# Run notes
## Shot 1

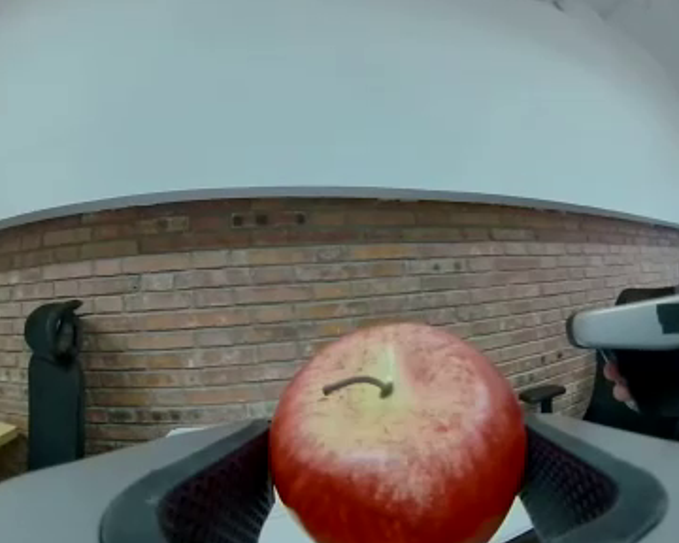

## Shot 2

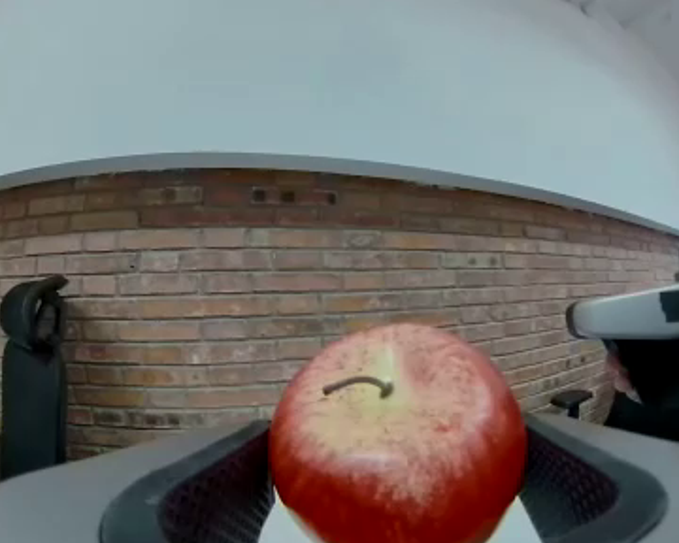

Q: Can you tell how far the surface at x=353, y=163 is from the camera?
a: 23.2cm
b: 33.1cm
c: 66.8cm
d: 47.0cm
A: c
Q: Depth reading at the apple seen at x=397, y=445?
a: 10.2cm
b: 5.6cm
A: b
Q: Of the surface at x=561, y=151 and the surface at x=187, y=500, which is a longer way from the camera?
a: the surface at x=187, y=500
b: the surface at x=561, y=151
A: b
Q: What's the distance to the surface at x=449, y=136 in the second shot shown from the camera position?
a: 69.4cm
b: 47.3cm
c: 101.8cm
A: a
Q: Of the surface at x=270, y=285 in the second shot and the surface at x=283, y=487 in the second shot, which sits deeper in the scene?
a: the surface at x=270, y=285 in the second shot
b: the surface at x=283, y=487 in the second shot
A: a
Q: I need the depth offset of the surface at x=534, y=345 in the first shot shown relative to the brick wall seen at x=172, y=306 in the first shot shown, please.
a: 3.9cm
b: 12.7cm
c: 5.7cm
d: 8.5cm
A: b
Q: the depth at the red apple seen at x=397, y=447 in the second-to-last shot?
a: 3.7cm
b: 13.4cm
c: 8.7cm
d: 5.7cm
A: d
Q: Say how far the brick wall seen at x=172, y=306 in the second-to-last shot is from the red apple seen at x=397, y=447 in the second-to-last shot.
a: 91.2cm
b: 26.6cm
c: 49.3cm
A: a
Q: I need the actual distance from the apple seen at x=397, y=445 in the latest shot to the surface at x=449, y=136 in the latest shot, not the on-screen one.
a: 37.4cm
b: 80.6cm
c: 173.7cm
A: b
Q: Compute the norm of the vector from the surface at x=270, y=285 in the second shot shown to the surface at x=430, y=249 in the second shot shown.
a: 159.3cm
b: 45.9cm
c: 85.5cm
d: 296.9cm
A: b
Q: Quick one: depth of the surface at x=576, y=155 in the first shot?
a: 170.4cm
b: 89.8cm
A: b
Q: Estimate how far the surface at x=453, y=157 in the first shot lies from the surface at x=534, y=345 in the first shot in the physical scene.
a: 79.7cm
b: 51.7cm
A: a
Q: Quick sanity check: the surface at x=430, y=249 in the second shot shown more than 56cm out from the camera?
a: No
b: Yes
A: b
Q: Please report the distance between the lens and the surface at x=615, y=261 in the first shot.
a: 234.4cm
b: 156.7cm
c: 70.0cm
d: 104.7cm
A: d
